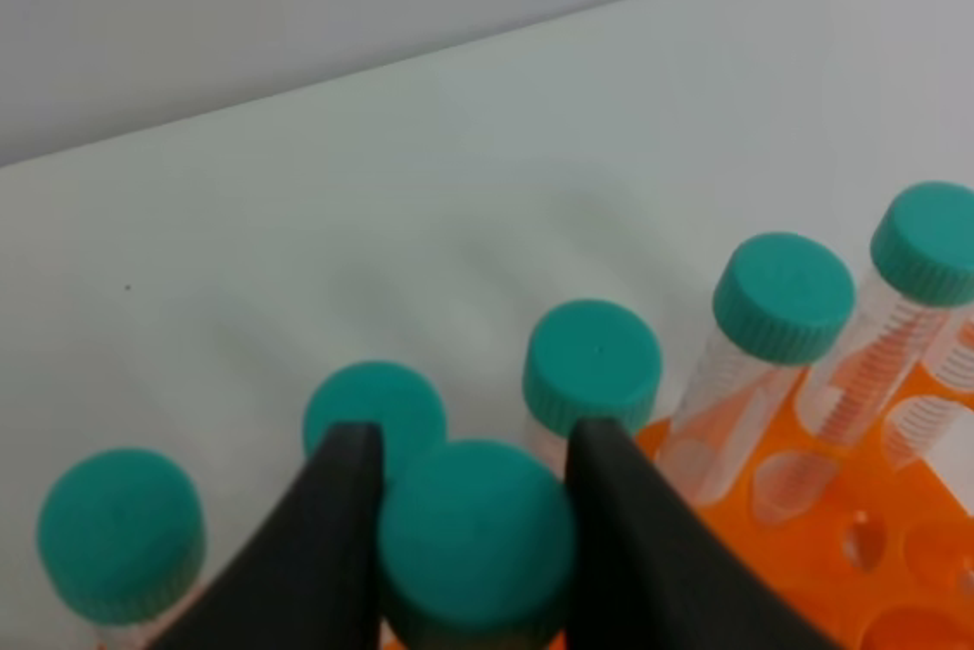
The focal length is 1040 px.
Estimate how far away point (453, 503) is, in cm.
10.5
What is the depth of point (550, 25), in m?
0.429
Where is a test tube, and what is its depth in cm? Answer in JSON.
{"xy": [477, 543], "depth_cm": 10.2}
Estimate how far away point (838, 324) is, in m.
0.170
